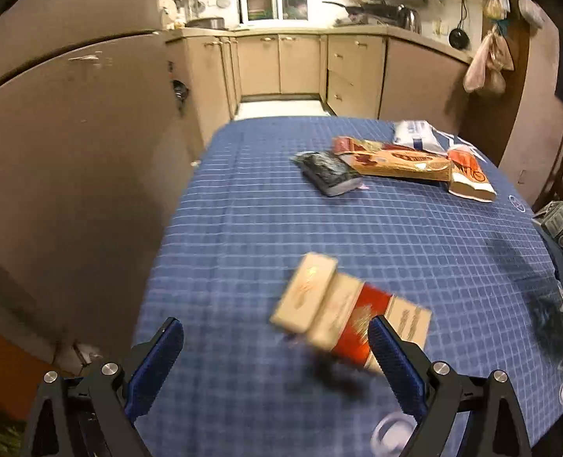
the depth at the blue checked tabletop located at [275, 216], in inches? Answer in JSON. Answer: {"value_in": 9.5}
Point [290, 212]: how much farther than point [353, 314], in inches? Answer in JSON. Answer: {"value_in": 4.0}
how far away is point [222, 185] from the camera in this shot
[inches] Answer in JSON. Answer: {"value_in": 11.2}
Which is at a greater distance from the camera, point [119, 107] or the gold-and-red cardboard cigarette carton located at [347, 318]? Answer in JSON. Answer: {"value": "point [119, 107]"}
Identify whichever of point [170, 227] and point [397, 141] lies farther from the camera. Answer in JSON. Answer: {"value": "point [397, 141]"}
